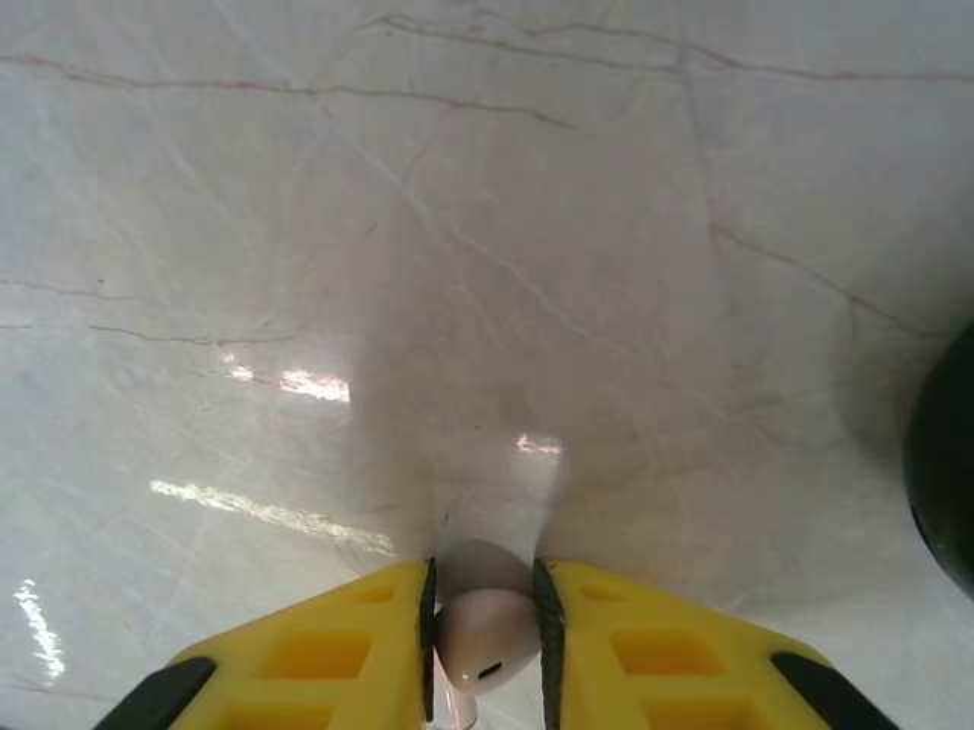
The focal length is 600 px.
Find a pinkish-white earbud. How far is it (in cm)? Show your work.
Pixel: (489, 637)
Endpoints: (474, 592), (504, 683)
Apparent size = √((504 − 474)² + (683 − 592)²) = 96 px
Real size ≈ 1.4 cm
Distance = focal length × real size / apparent size = 600 × 1.4 / 96 = 8.8 cm
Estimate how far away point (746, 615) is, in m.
0.090
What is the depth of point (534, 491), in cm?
8.4
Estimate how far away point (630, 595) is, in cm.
7.5
